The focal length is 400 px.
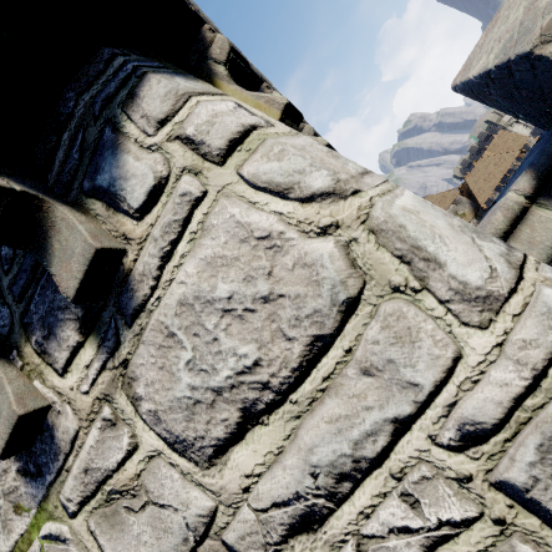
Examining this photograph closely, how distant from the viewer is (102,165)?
1965 millimetres

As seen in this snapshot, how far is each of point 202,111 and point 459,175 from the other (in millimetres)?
78525

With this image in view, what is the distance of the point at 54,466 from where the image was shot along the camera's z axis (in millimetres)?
2192

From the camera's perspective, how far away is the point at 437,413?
147cm

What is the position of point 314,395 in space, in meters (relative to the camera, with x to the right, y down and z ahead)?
(0.15, 0.48, 1.63)

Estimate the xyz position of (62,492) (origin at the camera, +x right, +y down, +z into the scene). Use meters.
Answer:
(-1.16, 1.17, 2.18)

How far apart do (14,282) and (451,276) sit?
2.27 meters

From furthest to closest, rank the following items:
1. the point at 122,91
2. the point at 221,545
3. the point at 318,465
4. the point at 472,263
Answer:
the point at 122,91 → the point at 221,545 → the point at 318,465 → the point at 472,263

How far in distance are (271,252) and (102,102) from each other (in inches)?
47.3

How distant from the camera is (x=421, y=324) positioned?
1.47 metres

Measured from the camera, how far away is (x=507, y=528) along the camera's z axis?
1411mm

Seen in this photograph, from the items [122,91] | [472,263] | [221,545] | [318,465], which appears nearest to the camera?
[472,263]

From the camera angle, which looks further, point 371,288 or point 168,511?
point 168,511

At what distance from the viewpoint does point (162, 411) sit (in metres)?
1.91

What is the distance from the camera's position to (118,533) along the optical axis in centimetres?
204

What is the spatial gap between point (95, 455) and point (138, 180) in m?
1.43

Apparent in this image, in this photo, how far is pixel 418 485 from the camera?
4.95ft

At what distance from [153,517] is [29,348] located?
113 cm

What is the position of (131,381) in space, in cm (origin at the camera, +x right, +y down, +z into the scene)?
(-72, 52, 197)

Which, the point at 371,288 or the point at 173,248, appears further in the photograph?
the point at 173,248

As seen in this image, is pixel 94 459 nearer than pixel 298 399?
No

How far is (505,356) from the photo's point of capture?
1393 millimetres

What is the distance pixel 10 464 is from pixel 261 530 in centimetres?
159
